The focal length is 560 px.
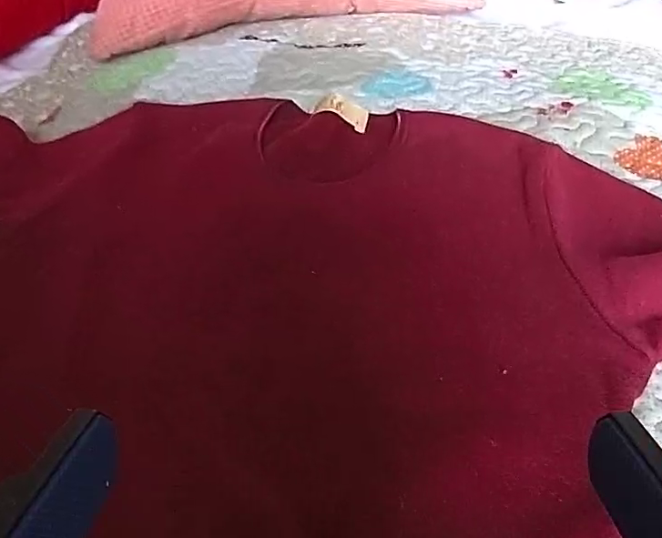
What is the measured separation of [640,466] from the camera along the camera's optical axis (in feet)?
0.280

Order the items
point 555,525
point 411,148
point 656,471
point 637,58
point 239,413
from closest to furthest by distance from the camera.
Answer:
1. point 656,471
2. point 555,525
3. point 239,413
4. point 411,148
5. point 637,58

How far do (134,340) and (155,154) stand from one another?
16.0 cm

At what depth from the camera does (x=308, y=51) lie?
0.487 m

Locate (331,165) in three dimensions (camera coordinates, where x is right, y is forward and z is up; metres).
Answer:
(0.000, 0.357, 0.066)

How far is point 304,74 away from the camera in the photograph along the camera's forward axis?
0.458 m

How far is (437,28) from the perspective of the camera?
530mm

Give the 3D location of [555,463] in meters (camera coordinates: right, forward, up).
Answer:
(0.091, 0.205, -0.080)

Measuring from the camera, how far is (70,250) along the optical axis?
0.298 metres

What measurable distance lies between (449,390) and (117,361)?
15.1cm

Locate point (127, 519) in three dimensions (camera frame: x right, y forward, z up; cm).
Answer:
(-7.9, 19.2, -9.7)

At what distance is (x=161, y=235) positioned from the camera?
12.21 inches

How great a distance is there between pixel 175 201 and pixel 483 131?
21.3cm

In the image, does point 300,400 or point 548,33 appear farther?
point 548,33

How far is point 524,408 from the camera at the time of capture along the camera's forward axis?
0.737 ft

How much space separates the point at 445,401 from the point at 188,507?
11.4 centimetres

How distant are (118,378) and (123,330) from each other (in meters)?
0.028

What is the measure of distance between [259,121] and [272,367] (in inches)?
8.24

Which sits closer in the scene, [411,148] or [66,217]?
[66,217]

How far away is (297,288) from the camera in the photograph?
28.1cm

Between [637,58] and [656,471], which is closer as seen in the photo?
[656,471]

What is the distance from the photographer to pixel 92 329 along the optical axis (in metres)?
0.260

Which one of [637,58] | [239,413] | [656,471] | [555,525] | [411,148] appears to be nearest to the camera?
[656,471]
